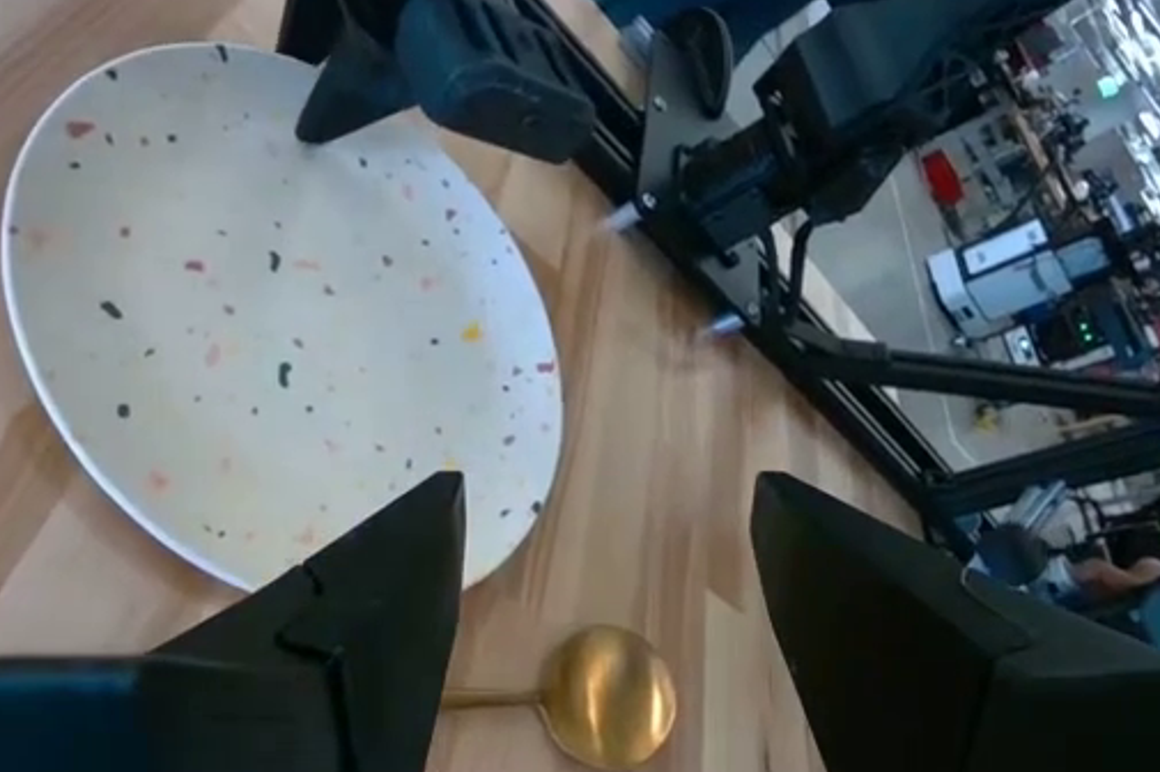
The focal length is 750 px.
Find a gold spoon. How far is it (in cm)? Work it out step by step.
Location: (605, 695)
Edge pixels: (549, 732), (590, 627)
Apparent size = √((590 − 549)² + (732 − 627)²) = 113 px
Actual size ≈ 4.0 cm
Distance = focal length × actual size ÷ apparent size = 750 × 4.0 ÷ 113 = 26.5 cm
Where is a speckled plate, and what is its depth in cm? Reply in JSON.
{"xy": [283, 332], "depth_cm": 25.0}
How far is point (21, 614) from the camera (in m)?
0.171
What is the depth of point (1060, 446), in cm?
60.1
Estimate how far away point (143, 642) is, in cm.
18.7
